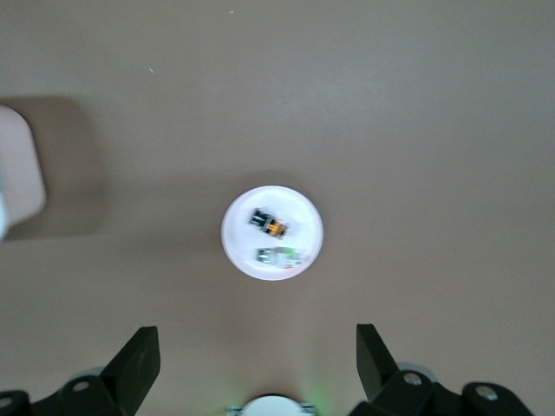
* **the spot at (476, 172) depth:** 61.9 centimetres
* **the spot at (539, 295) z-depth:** 67.7 centimetres
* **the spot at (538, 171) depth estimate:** 61.9 centimetres
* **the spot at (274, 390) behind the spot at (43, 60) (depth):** 15.6 centimetres
